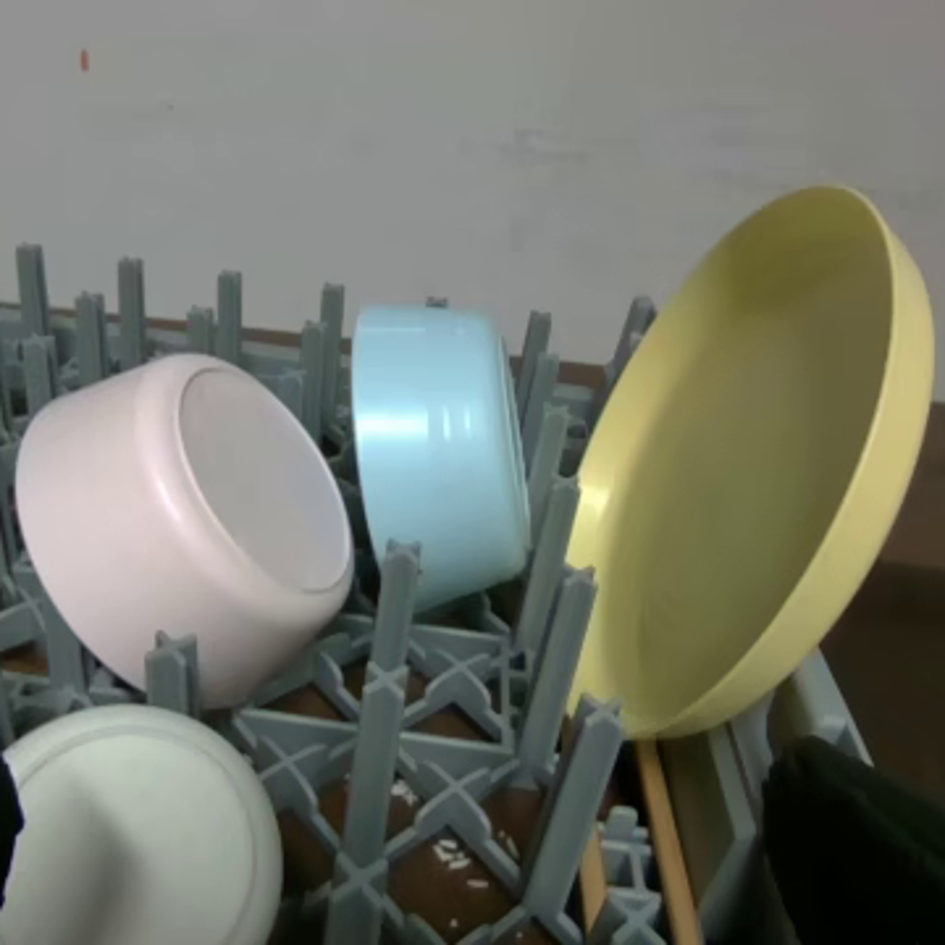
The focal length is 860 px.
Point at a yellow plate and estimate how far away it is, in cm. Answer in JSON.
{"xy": [754, 447], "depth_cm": 28.1}
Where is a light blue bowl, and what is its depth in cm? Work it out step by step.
Pixel: (439, 442)
Endpoints: (421, 309), (456, 593)
Apparent span = √((456 − 421)² + (593 − 309)²) = 286 px
True span ≈ 10.2 cm
Depth = focal length × true span / apparent span = 860 × 10.2 / 286 = 30.7 cm
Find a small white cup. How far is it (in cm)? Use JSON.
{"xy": [182, 515], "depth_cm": 23.4}
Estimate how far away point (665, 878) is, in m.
0.250
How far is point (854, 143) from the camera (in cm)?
54.3
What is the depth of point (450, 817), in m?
0.264
